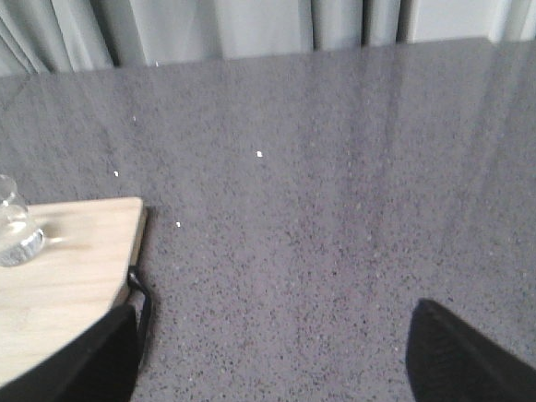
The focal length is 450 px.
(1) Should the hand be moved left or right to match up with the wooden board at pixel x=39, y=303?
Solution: left
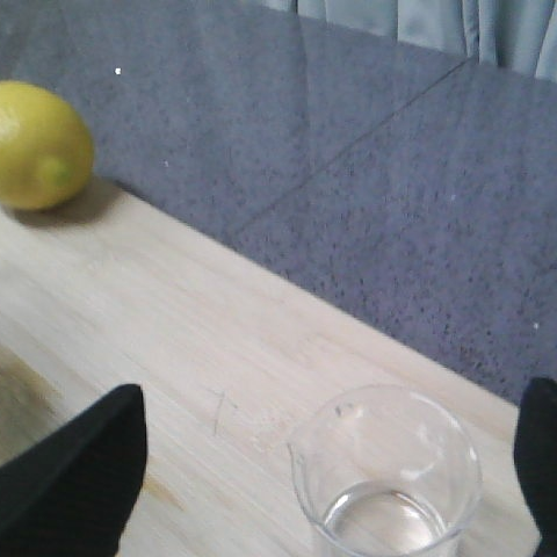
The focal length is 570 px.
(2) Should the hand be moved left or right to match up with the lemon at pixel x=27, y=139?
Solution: left
